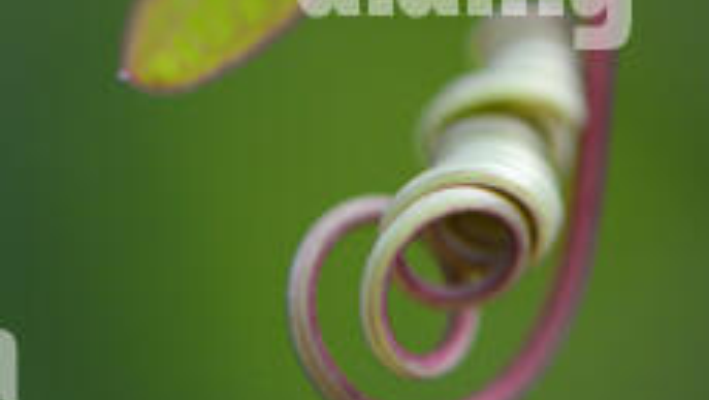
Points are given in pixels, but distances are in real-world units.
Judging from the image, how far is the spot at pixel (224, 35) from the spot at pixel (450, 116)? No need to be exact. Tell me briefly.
roughly 2 centimetres

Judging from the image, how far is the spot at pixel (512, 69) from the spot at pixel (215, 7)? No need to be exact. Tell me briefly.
roughly 2 centimetres

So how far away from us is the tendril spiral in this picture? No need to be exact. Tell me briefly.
Close to 14 centimetres.

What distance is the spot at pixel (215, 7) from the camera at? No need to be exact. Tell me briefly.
Depth: 14 centimetres.

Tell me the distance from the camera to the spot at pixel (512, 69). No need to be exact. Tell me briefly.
Depth: 15 centimetres.

